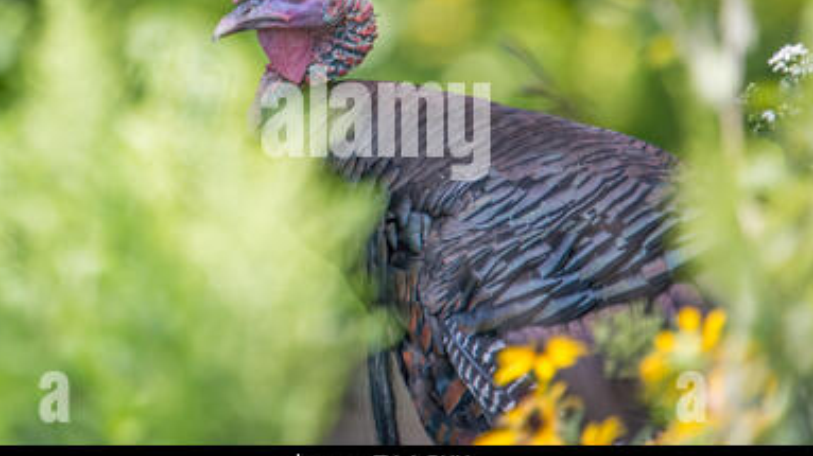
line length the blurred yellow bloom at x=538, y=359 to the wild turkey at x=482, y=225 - 0.2m.
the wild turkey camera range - 1.8m.
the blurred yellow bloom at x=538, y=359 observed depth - 1.6m.
